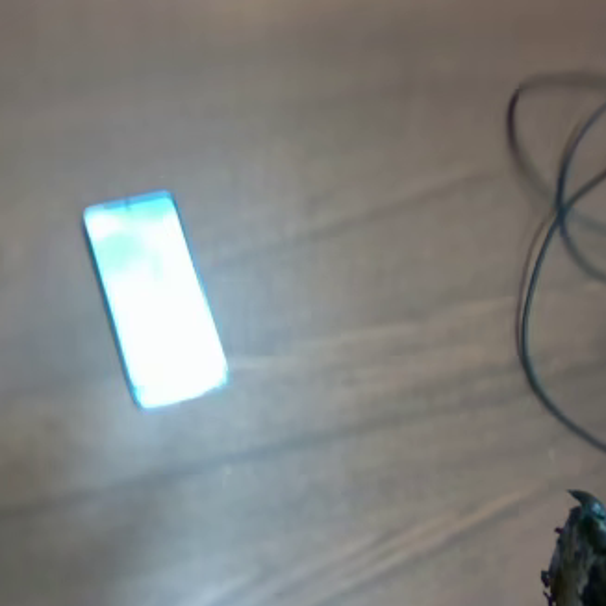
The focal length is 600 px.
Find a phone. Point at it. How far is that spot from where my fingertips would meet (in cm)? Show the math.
Where the fingertips would meet: pixel (218, 547), depth ~ 9.5 cm
Phone: pixel (162, 321), depth ~ 45.9 cm
Ahead = object depth - fingertip depth = 45.9 - 9.5 = 36.4 cm
Right of the fingertips ~ -4.6 cm
Down from the fingertips ~ -4.4 cm
Straight-line distance = sqrt(ahead**2 + right**2 + down**2) = sqrt(36.4**2 + (-4.6)**2 + (-4.4)**2) = 37.0 cm
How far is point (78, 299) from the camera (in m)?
0.459
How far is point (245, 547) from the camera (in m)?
0.457
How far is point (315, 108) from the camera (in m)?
0.522
